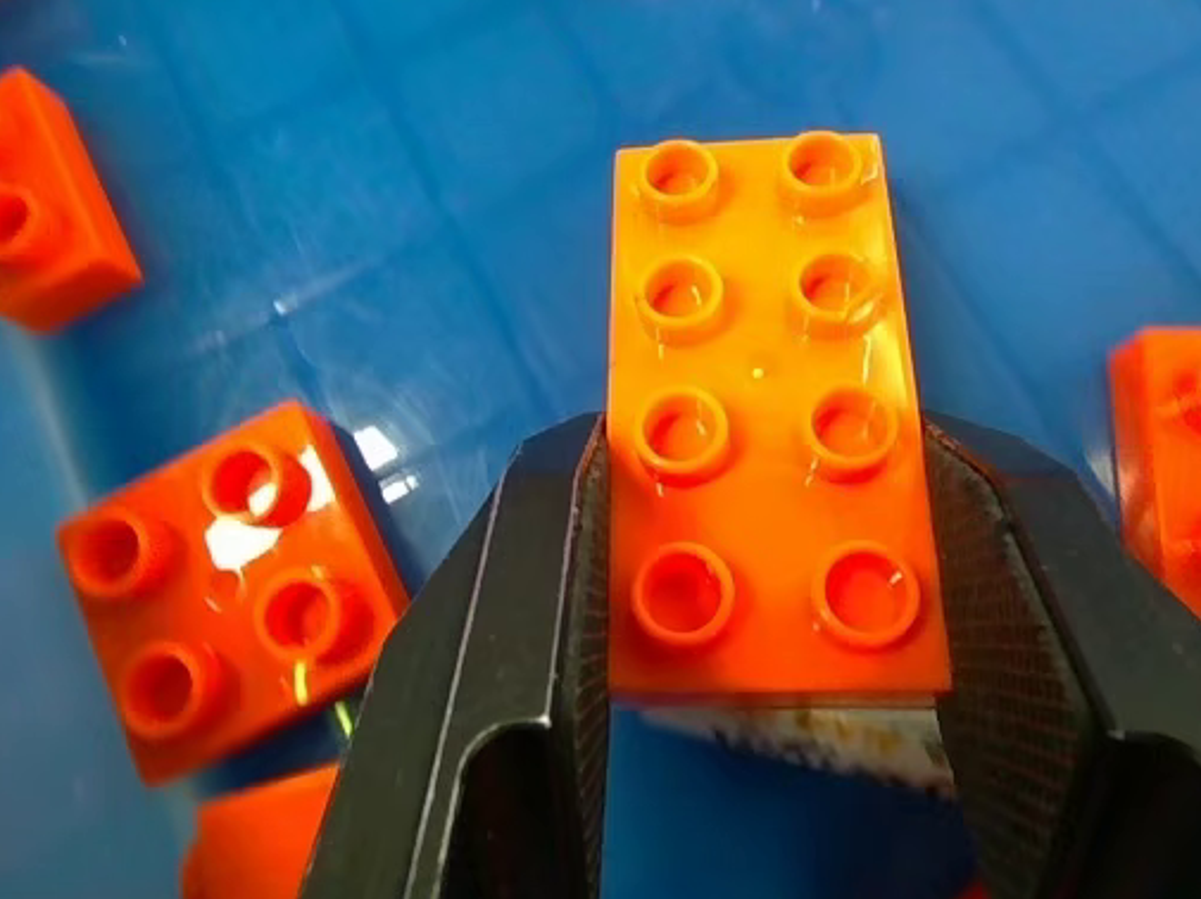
Across, is the orange brick seen at (771, 529) bigger than 0.02 m?
A: No
B: Yes
-> B
how far away is the orange brick seen at (771, 529) from the camera in this shot
A: 0.09 m
B: 0.04 m
-> A
